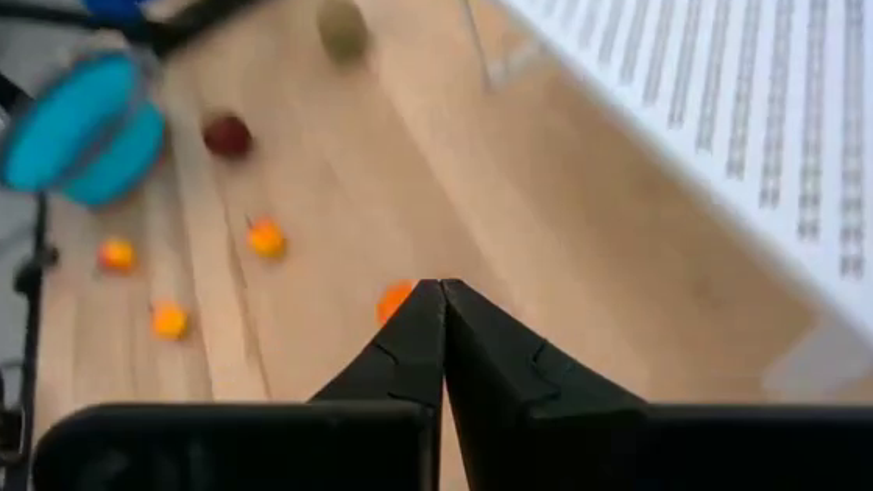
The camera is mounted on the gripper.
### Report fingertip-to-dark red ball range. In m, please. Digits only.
0.425

